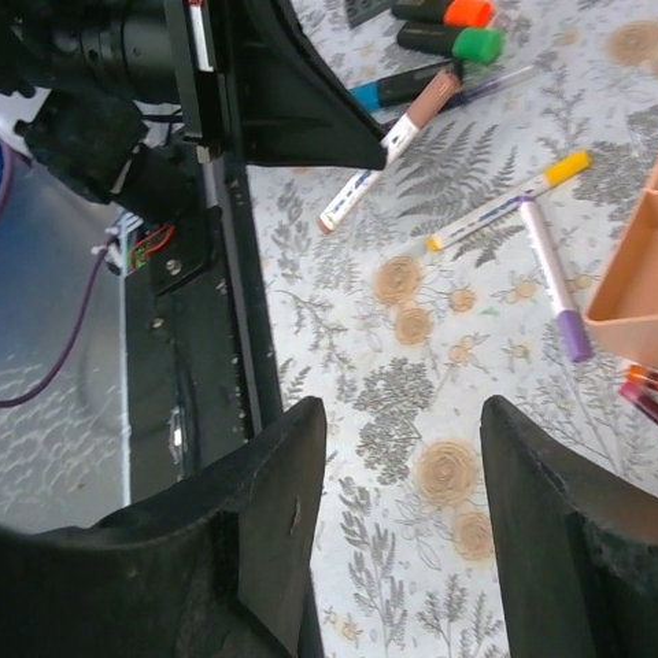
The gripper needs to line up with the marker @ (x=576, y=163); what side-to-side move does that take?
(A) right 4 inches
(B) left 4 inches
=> (A)
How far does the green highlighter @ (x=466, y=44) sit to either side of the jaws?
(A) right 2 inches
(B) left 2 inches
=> (A)
